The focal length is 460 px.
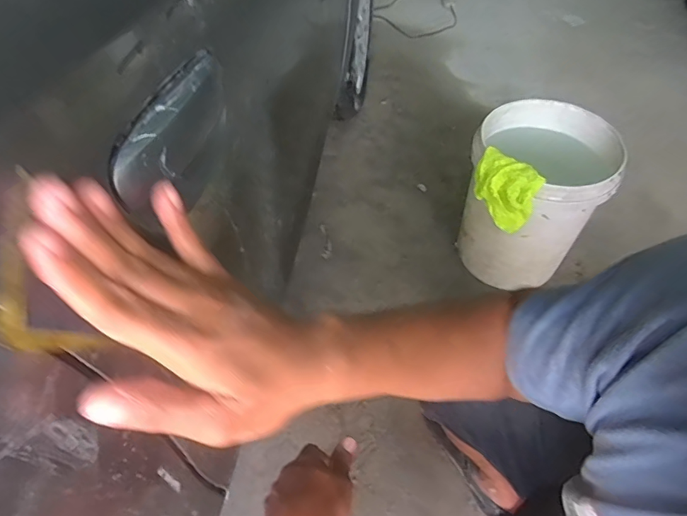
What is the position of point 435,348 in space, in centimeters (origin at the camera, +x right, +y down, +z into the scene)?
(6.7, 6.6, 34.1)

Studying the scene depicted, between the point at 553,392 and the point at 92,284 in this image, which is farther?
the point at 553,392

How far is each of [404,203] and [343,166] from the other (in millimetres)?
260

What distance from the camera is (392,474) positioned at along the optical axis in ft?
3.045

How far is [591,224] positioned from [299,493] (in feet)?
3.951

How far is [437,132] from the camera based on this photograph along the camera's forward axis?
1.637 metres

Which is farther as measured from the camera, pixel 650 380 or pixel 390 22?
pixel 390 22

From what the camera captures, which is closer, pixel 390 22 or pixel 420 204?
pixel 420 204

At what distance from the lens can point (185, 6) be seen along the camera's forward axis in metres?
0.317

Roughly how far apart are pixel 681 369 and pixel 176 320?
0.239m

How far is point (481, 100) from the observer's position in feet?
5.916

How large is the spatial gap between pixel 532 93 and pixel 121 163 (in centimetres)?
210.4

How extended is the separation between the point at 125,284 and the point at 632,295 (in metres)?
0.267

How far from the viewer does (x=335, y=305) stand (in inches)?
48.24

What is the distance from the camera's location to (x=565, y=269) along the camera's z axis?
128.2cm

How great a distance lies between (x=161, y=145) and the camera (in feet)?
0.907

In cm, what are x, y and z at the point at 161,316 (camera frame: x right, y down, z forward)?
(-9.1, 2.9, 23.1)

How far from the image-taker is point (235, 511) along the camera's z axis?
907mm

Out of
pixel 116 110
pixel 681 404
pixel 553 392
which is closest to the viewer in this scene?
pixel 681 404

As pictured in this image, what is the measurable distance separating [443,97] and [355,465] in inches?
55.60

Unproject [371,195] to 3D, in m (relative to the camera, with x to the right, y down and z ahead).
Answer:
(0.087, -0.195, 1.437)

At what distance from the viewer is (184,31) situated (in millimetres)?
321

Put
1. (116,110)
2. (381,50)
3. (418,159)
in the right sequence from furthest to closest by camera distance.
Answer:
(381,50)
(418,159)
(116,110)
